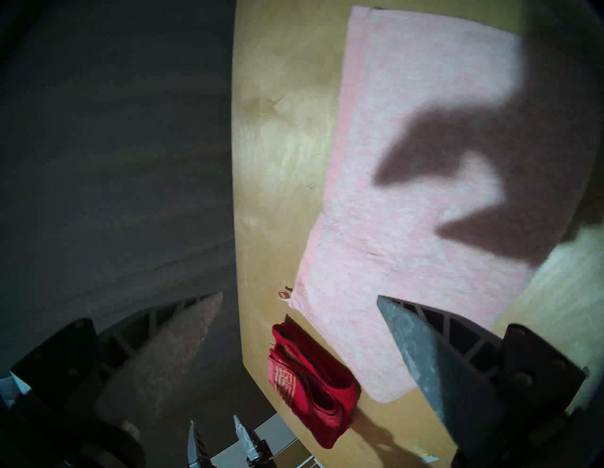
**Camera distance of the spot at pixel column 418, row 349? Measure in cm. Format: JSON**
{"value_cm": 7.5}

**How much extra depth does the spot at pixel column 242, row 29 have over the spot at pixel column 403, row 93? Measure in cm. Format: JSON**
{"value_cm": 11.2}

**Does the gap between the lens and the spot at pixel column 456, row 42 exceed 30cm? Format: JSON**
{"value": false}

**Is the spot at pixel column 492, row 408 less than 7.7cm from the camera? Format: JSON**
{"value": true}

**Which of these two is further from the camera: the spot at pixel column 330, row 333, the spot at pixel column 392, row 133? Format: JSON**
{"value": "spot at pixel column 330, row 333"}

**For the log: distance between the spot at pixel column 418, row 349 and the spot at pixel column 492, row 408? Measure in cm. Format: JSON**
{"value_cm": 3.5}

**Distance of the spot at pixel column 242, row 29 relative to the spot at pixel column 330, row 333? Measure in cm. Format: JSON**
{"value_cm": 43.2}

